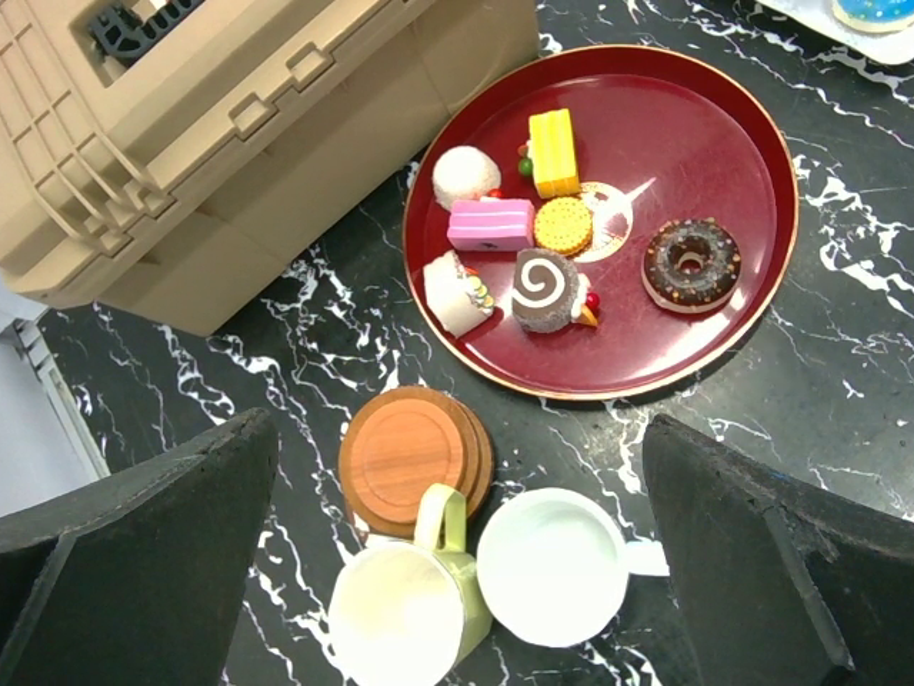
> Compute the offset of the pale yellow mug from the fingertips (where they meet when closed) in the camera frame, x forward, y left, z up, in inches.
(8.0, 1.2, -5.3)
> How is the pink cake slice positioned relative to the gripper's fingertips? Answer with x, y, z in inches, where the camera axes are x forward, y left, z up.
(13.5, -0.8, 4.7)
